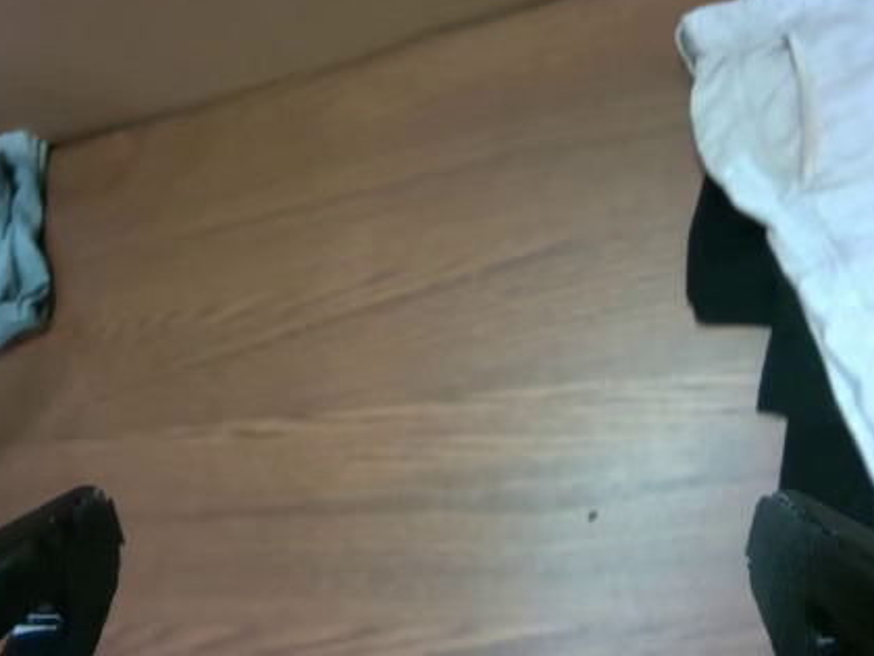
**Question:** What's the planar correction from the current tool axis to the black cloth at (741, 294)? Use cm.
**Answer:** right 21.9, down 14.0

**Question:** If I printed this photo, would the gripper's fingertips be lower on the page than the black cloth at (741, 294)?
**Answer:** yes

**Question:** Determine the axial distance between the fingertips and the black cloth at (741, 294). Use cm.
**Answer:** 36.5

